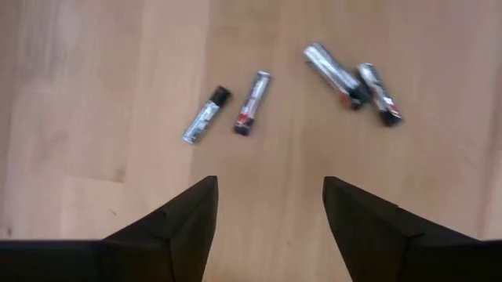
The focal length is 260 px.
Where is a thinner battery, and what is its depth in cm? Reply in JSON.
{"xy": [245, 122], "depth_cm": 16.2}
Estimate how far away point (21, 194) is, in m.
0.185
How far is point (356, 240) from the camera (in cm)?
8.3
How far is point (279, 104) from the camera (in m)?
0.167
